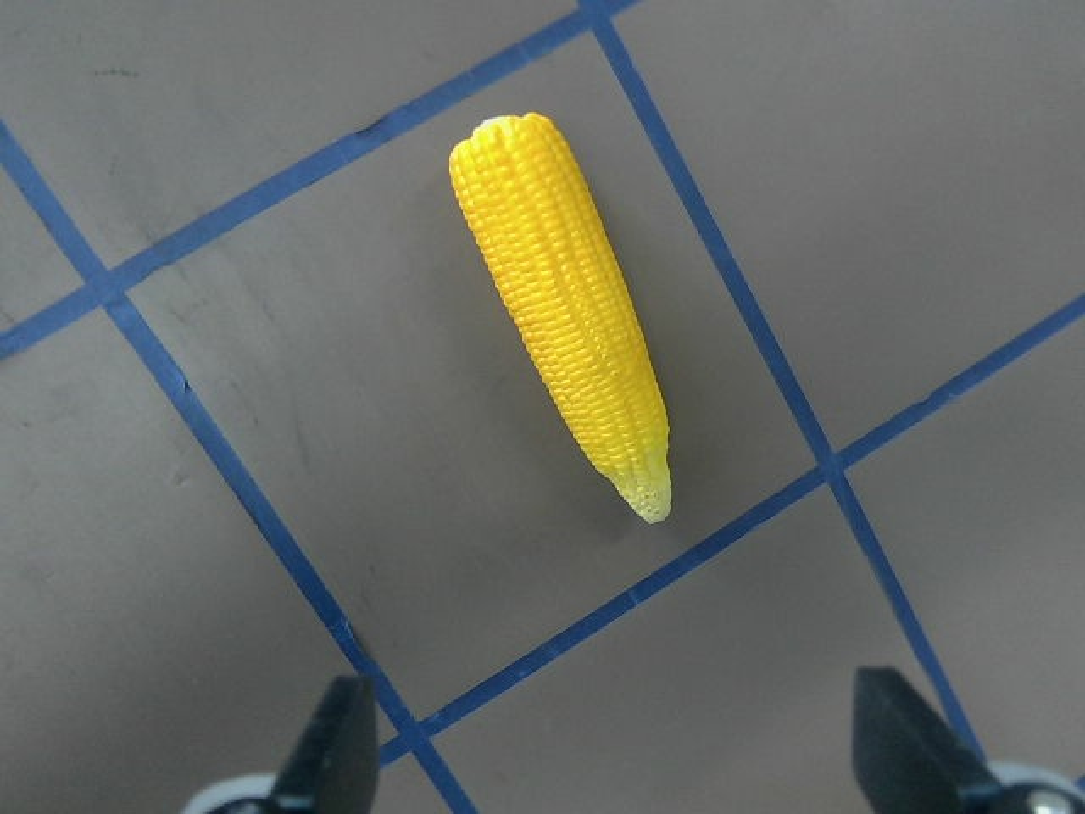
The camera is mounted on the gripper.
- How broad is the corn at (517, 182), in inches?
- about 1.8 inches
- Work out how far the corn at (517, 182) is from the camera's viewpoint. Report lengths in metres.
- about 0.304 metres
